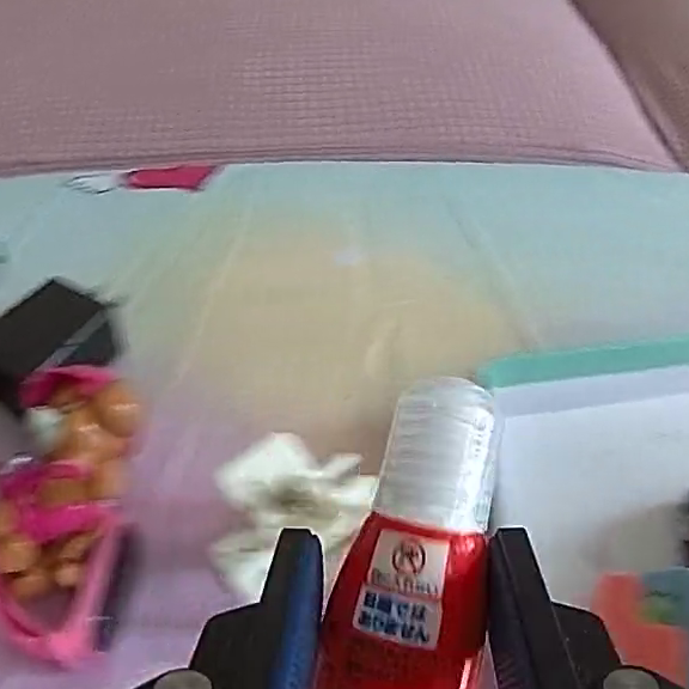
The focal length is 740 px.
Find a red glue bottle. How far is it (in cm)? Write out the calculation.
Position in the image: (401, 639)
Opposite edges: (333, 588), (485, 607)
Size in the image = sqrt((485 - 333)^2 + (607 - 588)^2) = 153 px
Physical size ≈ 2.4 cm
Distance = focal length * physical size / size in the image = 740 * 2.4 / 153 = 11.6 cm
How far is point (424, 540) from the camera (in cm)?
11.4
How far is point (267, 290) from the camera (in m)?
0.30
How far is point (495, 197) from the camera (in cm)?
34.8
